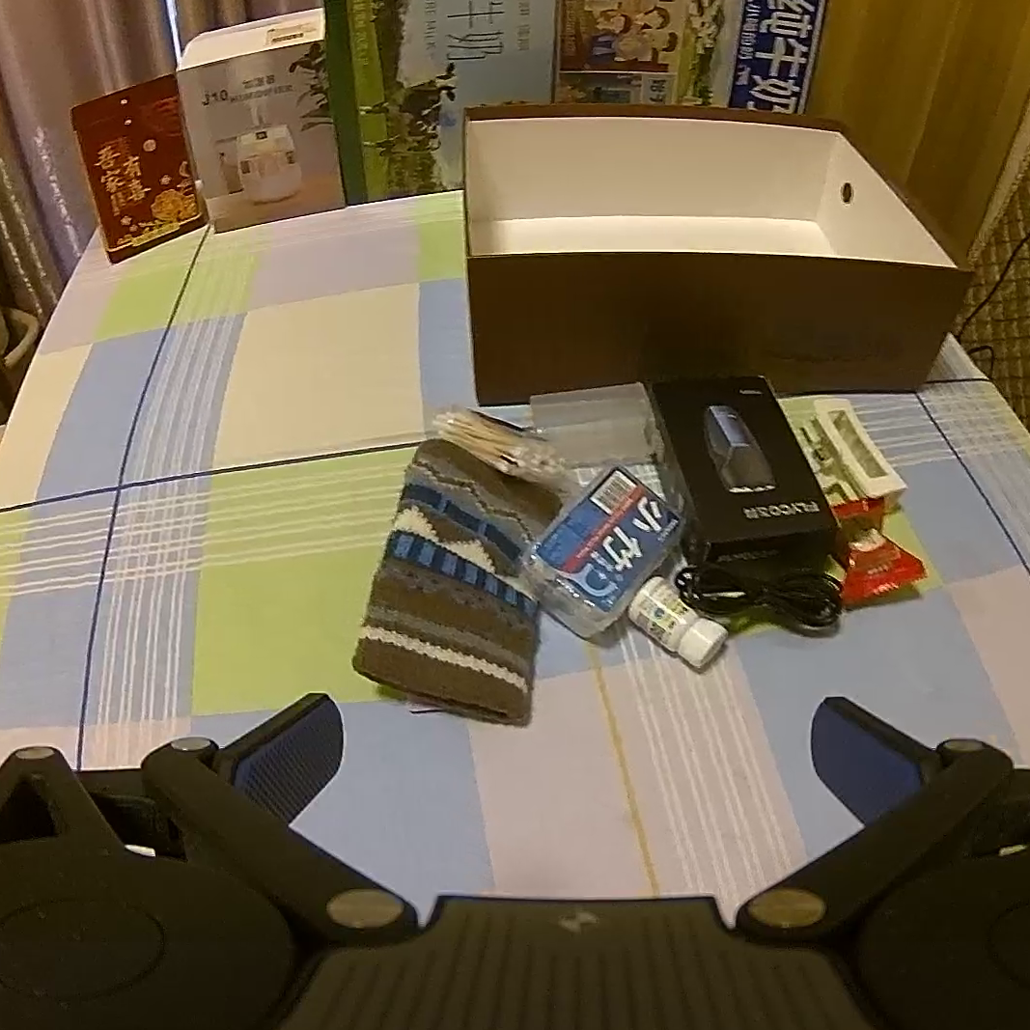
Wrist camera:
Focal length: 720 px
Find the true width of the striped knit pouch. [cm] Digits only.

8.1

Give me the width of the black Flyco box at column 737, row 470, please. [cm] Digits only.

8.4

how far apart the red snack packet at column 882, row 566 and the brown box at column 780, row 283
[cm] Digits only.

18.1

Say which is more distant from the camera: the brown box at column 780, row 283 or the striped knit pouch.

brown box

